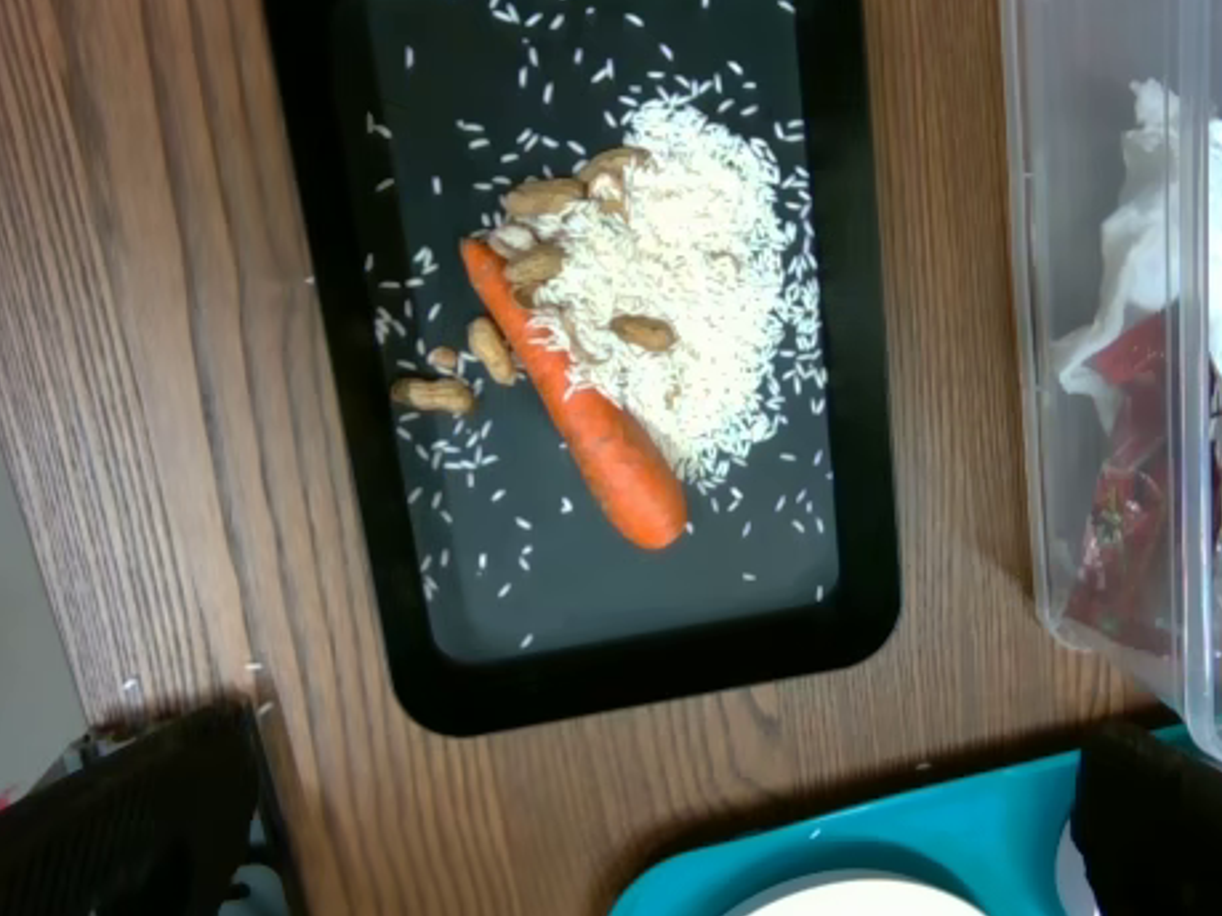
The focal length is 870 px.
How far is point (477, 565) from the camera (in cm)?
33.4
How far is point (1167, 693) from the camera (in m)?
0.30
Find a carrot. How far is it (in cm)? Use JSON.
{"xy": [626, 472], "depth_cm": 31.1}
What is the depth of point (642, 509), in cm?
31.5
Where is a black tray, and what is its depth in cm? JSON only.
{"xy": [608, 629], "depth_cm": 34.7}
